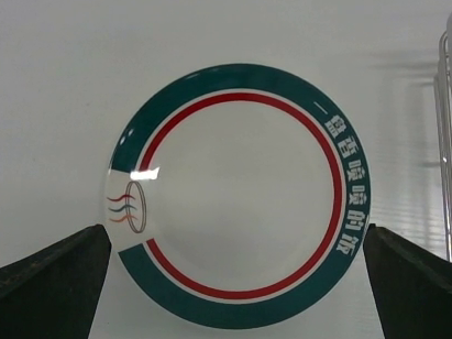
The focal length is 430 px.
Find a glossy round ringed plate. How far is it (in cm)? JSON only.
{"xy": [239, 184], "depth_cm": 33.6}
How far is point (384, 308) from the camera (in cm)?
12.9
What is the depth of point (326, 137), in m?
0.324
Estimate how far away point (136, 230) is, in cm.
33.4
